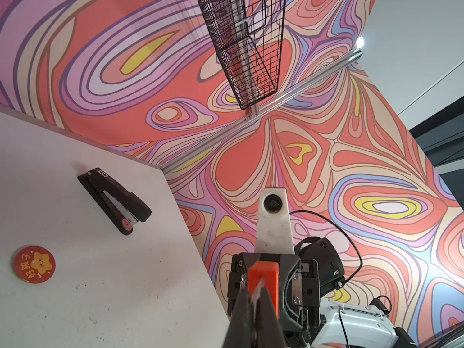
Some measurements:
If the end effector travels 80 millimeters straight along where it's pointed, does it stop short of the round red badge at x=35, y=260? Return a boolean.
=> True
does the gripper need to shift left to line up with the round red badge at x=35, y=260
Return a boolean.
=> True
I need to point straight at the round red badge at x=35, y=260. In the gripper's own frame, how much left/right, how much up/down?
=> Left 292 millimeters, then down 128 millimeters
